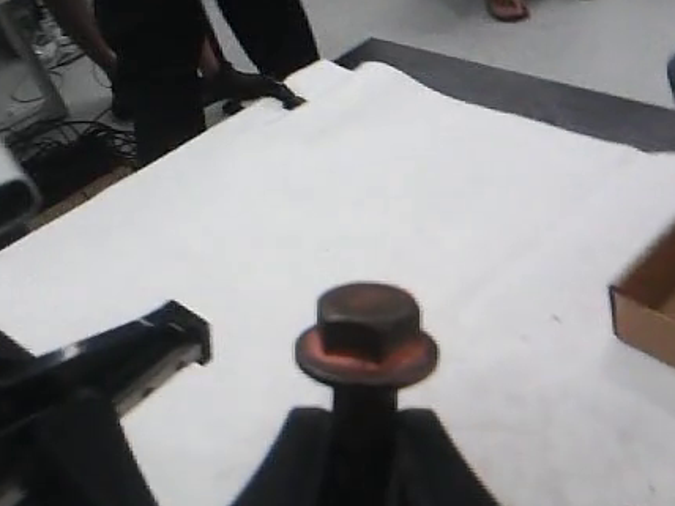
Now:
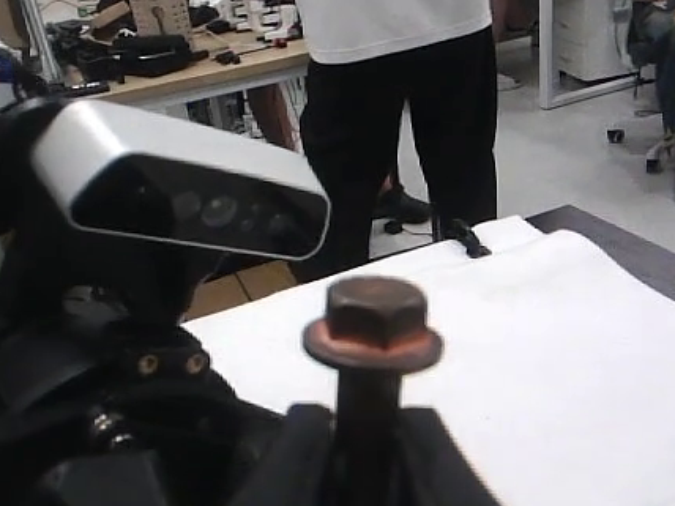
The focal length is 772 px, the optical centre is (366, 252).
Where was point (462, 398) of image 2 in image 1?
[300, 240]
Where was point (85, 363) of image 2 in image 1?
moved
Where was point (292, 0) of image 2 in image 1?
out of view
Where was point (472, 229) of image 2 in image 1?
[284, 82]
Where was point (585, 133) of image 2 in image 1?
out of view
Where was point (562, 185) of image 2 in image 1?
[384, 26]
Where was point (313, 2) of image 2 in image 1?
out of view
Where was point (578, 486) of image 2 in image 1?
[410, 285]
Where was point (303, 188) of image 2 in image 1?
moved
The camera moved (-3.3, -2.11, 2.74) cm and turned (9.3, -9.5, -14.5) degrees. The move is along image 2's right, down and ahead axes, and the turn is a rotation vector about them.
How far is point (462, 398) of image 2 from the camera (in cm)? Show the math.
In image 1: (300, 240)
Lens distortion: small
Without the rotation = (300, 240) rotated by (-9.3, 9.5, 14.5) degrees = (416, 365)
Shift in x = 416 - 462 = -46 px
Pixels from centre = 416 - 366 = 50 px
Depth = (focal length × move right - pixels from centre × move ahead) / shift = (772 × (-3.3) - 50 × 2.74) / (-46) = (-2547.6 - 137) / (-46) = -2684.6 / (-46) = 58.4 cm
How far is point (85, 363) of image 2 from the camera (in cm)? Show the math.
In image 1: it moved, so can't triangulate
Depth by eye ≈ 18.8 cm
